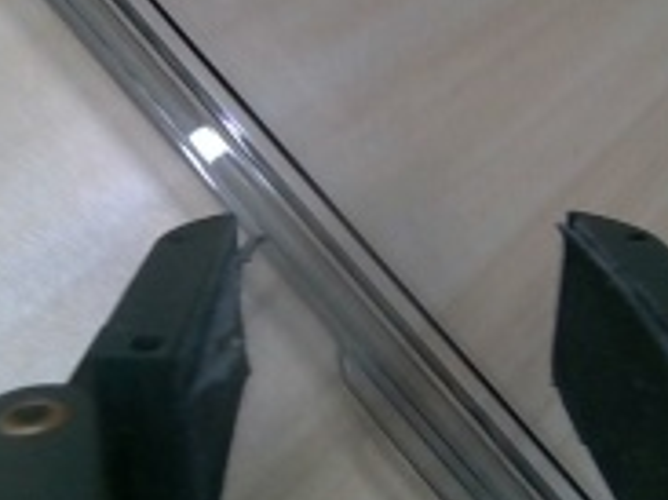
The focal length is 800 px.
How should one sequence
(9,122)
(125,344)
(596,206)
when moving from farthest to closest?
1. (596,206)
2. (9,122)
3. (125,344)

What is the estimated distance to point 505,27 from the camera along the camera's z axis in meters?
0.153

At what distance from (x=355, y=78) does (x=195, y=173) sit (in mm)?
35

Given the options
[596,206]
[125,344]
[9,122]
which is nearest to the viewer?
[125,344]

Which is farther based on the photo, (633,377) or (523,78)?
(523,78)

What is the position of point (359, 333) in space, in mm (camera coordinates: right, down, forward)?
(4, 13, 127)

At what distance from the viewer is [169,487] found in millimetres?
70

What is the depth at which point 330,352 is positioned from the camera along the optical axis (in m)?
0.125

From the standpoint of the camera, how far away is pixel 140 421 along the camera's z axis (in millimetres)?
69

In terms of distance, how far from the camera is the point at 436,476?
4.89 inches

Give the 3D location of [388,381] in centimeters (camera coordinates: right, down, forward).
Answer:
(0.9, 2.1, 12.6)

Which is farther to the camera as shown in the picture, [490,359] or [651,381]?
[490,359]

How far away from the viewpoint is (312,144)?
5.28 inches

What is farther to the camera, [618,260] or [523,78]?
[523,78]

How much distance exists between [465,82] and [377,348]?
5.4 cm

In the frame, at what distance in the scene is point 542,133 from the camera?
149mm

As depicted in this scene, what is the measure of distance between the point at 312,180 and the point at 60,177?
0.040 metres

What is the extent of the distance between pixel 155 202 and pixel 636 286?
7.4cm

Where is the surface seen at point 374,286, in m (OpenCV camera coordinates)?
(0.007, 0.006, 0.130)

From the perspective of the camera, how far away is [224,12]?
0.136 m

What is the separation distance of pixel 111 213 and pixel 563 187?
0.081 metres

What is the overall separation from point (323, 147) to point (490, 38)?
4.3 centimetres

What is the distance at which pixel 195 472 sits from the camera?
0.071 m
